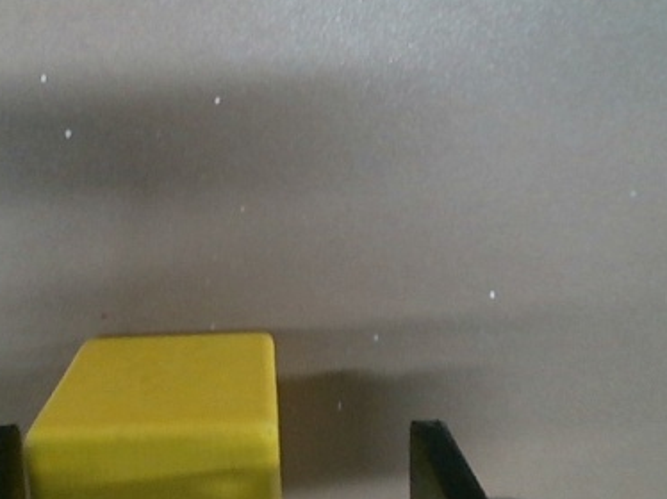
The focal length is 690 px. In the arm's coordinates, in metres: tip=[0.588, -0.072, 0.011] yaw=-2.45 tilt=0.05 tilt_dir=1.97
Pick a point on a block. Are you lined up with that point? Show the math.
Block: pixel (154, 441)
Going straight down, the gripper lands at: (217, 444)
Gap right in the image ≈ -0.011 m
Gap up in the image ≈ 0.015 m
Image right, in the arm's axes = (cos(yaw), sin(yaw)) = (cos(-2.45), sin(-2.45)) = (-0.770, -0.638)
Image up, in the arm's axes = (-sin(yaw), cos(yaw)) = (0.638, -0.770)
Move = gap right × image right + gap up × image up = -0.011 × (-0.770, -0.638) + 0.015 × (0.638, -0.770) = (0.018, -0.005) m
Target = tip + move = (0.588, -0.072) + (0.018, -0.005) = (0.606, -0.077) m
Distance to move = √(0.018² + (-0.005)²) = 0.019 m
Lined up (within 0.02 m)? 0.019 < 0.02, so yes
